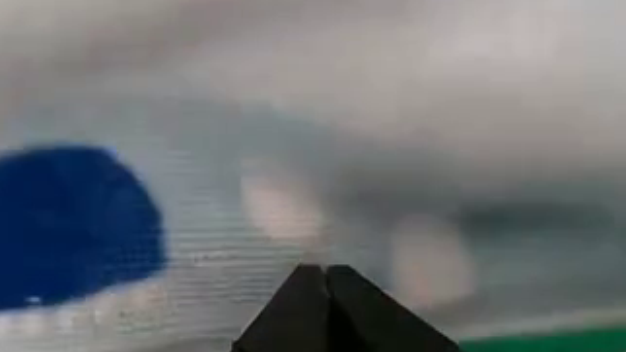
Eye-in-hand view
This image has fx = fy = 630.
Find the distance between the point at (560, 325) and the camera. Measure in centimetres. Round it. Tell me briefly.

The camera sees the point at (560, 325) at a depth of 13 centimetres.

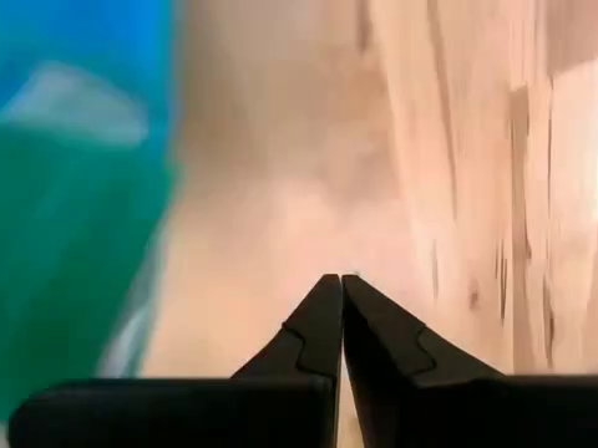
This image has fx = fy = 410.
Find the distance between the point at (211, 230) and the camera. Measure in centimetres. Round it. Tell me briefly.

The camera sees the point at (211, 230) at a depth of 14 centimetres.

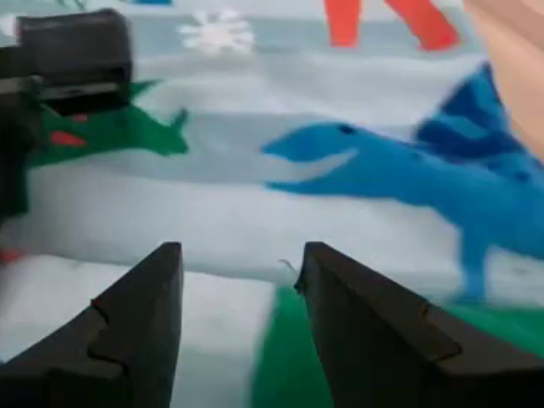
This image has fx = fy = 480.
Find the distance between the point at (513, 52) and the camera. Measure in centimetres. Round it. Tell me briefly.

The camera sees the point at (513, 52) at a depth of 29 centimetres.

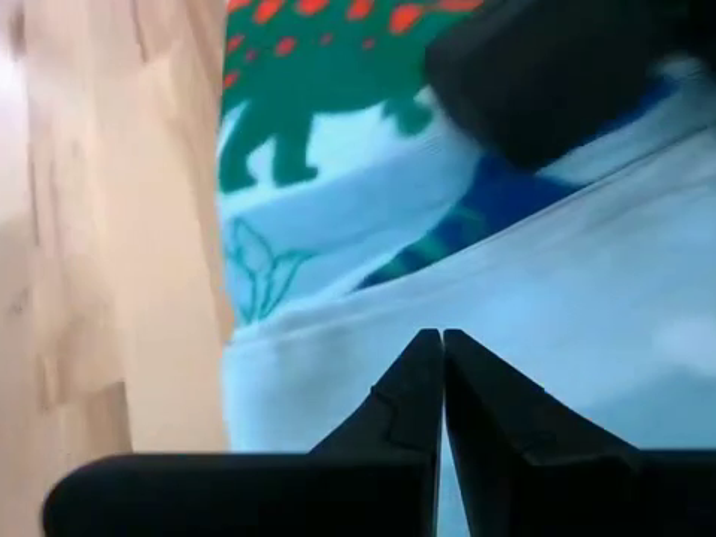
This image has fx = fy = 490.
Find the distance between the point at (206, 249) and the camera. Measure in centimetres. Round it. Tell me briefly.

The camera sees the point at (206, 249) at a depth of 22 centimetres.

